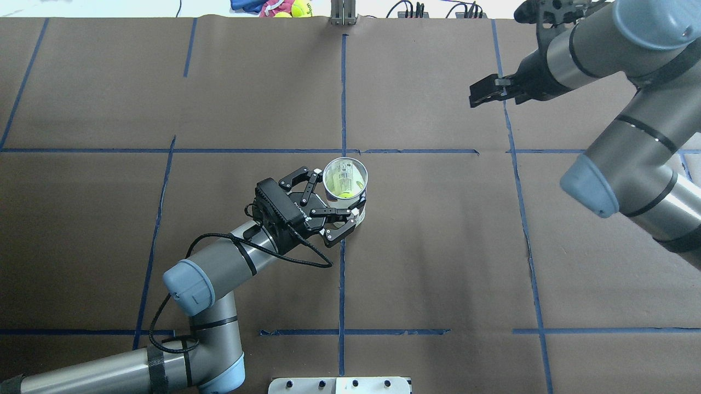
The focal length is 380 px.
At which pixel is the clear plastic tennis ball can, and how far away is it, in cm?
(345, 175), 71.4 cm
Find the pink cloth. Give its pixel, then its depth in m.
(270, 8), 1.156 m
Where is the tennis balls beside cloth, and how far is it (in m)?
(299, 8), 1.115 m
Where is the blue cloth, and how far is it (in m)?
(254, 7), 1.176 m
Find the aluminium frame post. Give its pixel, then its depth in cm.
(343, 12), 99.1 cm
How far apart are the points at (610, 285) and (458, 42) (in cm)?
68.2
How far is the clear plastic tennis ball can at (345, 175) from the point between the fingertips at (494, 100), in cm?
30.2
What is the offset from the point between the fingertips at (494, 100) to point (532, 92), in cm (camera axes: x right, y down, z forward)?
0.5, 2.2, -13.3
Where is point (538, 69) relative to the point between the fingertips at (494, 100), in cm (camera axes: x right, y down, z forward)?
-0.2, -0.1, -16.5
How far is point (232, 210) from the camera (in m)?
0.846
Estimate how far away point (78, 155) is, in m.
0.890
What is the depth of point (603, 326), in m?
0.763
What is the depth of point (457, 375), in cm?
73.2
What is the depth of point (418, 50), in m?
1.003
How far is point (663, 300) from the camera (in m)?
0.787
